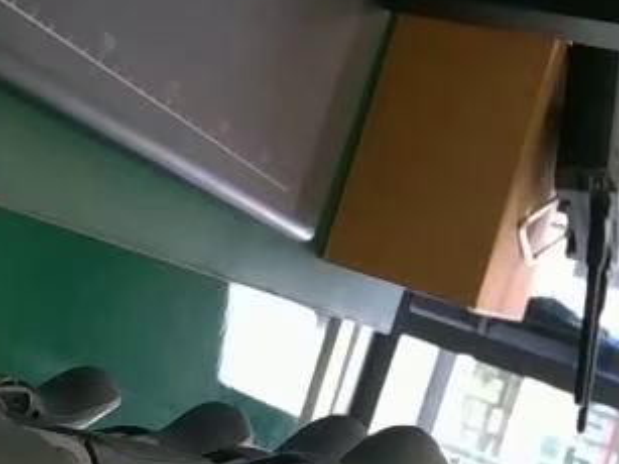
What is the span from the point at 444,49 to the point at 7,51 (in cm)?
38.7

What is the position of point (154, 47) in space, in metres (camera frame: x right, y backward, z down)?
(-0.061, -0.332, -0.072)

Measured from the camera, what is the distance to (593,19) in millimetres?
460

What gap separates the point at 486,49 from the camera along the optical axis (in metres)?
0.600

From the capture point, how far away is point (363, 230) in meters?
0.613

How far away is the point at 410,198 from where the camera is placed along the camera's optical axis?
0.604 meters

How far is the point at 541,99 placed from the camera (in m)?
0.600

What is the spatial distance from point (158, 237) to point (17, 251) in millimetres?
89

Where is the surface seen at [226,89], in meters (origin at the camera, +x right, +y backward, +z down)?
(-0.038, -0.389, -0.064)

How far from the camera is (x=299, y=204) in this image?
1.625ft

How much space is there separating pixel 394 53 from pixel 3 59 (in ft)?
1.244

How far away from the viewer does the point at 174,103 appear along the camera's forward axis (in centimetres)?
35.7

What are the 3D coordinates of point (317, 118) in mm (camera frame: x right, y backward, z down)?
(3, -484, -64)

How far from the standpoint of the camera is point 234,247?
0.513m

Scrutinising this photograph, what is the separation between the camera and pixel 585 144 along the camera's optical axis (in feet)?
2.022
